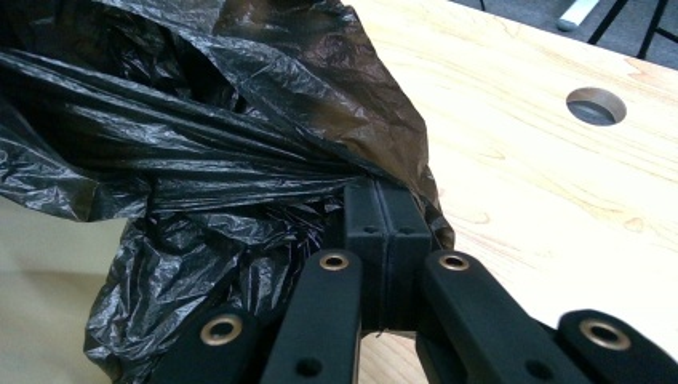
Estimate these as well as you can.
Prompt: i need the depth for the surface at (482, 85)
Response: I'd estimate 0.352m.

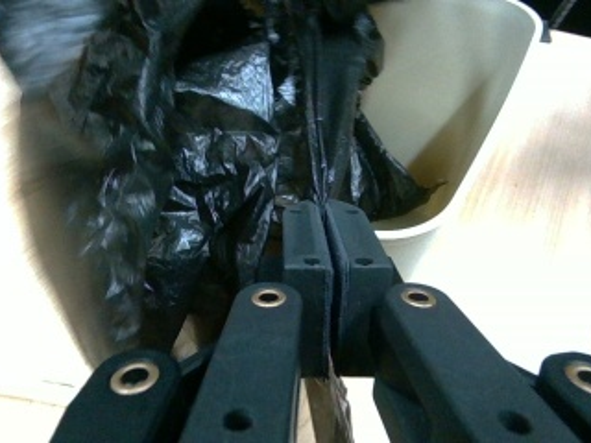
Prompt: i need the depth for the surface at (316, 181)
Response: I'd estimate 0.116m.

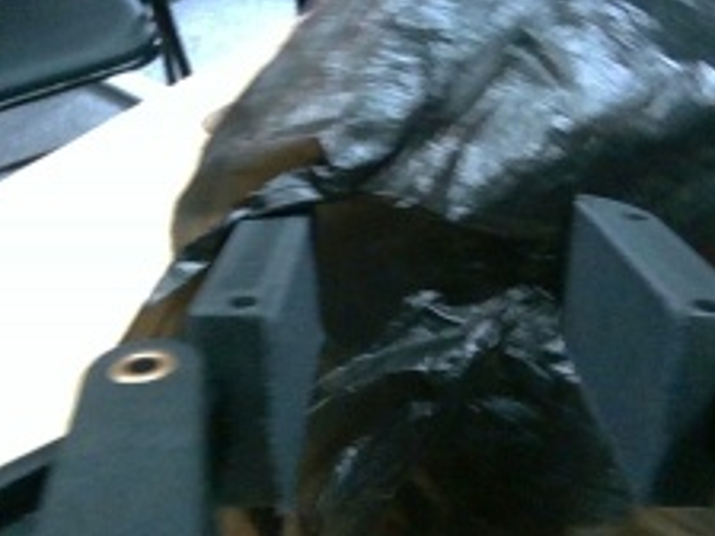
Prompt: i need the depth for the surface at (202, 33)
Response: I'd estimate 2.067m.

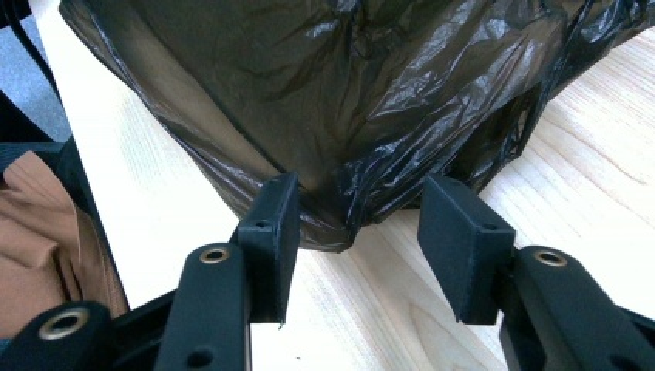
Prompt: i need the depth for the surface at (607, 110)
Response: I'd estimate 0.183m.

